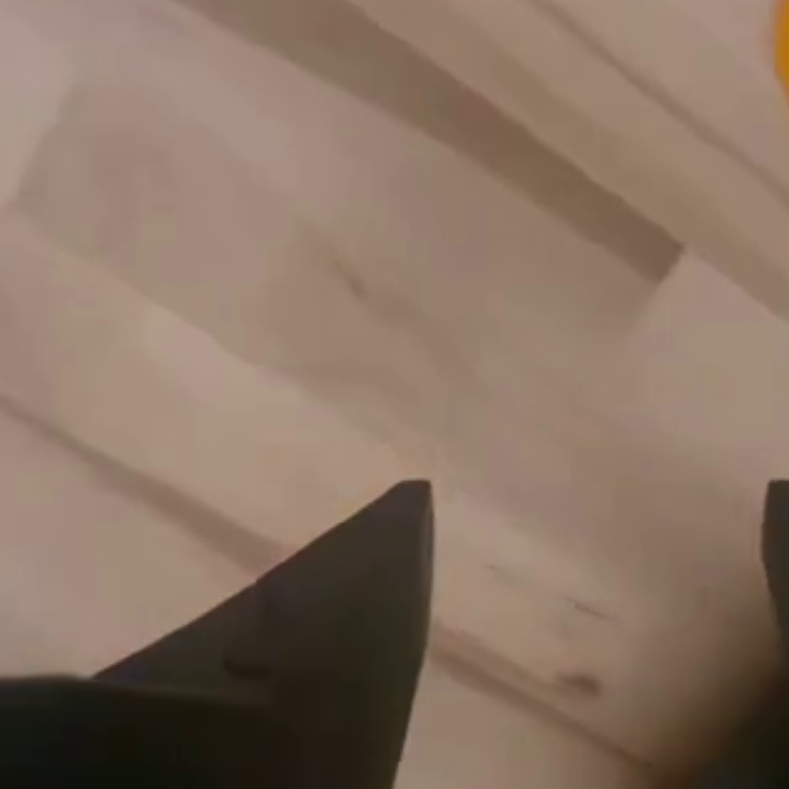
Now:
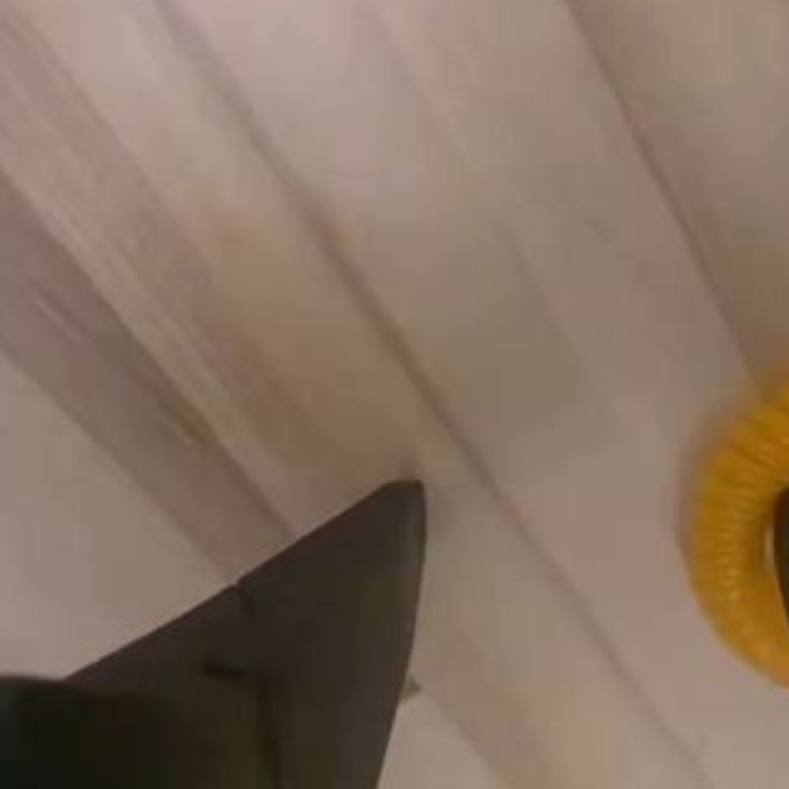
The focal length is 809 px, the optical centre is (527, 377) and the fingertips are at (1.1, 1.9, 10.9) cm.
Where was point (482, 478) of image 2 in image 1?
[642, 90]
